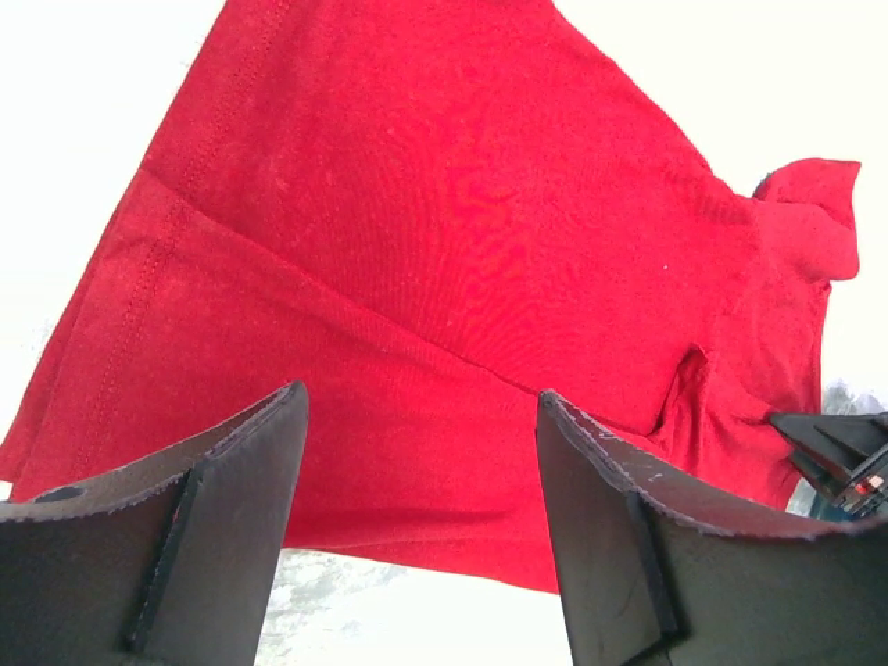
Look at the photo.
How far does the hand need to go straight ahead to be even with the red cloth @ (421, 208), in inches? 6.5
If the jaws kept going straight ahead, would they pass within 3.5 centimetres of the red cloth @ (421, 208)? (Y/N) N
